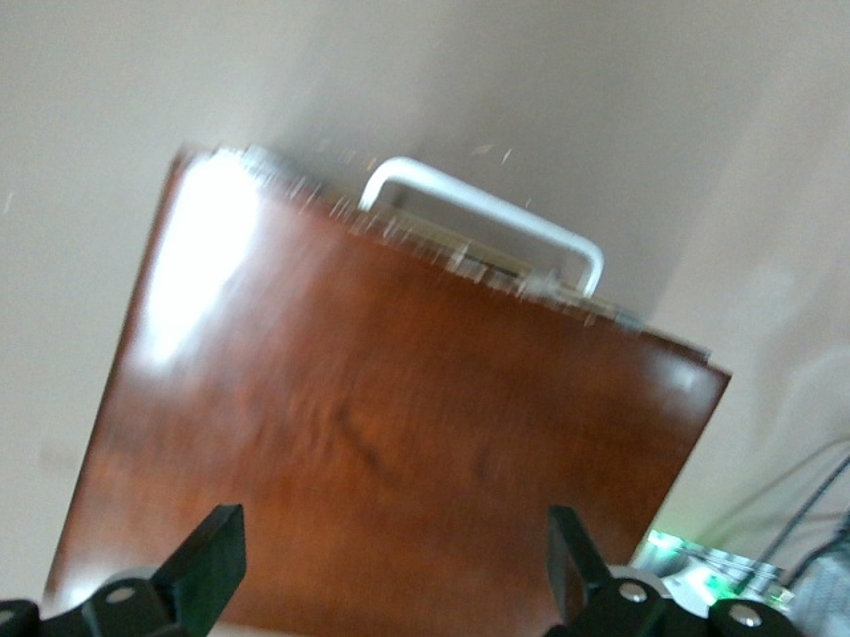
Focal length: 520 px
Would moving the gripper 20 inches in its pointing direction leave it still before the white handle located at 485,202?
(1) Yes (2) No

(2)

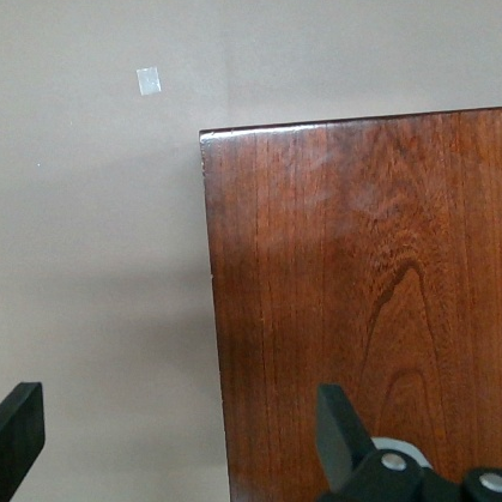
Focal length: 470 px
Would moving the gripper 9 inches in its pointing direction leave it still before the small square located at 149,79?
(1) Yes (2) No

(1)

